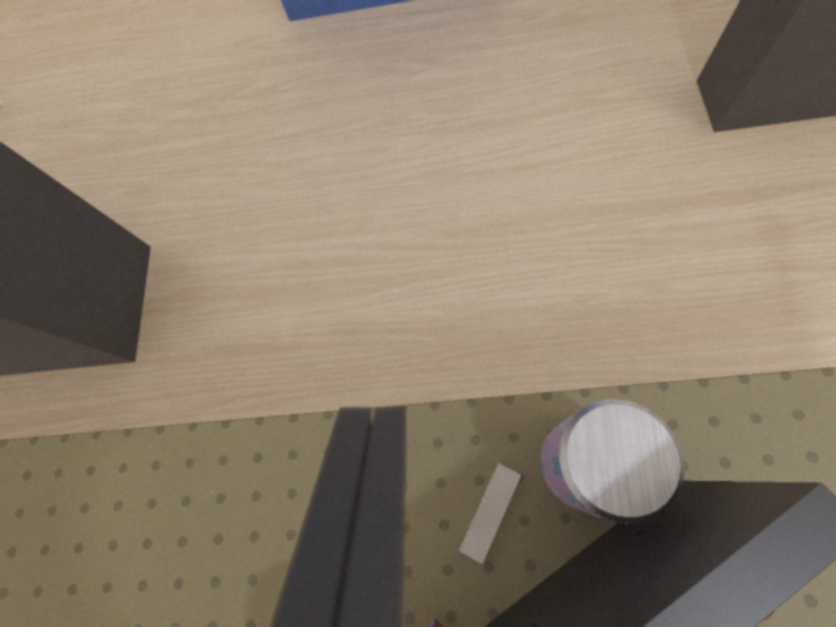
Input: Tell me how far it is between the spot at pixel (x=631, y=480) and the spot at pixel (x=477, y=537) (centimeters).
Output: 14.8 cm
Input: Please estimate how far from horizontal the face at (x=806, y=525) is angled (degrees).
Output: 0 degrees
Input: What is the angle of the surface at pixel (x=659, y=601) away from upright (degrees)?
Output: 0 degrees
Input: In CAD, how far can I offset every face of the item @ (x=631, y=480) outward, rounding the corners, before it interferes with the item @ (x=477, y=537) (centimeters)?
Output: 1.7 cm
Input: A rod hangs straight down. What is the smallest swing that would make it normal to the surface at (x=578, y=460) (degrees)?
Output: 0 degrees
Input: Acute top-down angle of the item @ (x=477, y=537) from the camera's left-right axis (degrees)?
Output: 62 degrees
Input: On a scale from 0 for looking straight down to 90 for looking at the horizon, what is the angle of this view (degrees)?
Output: 20 degrees
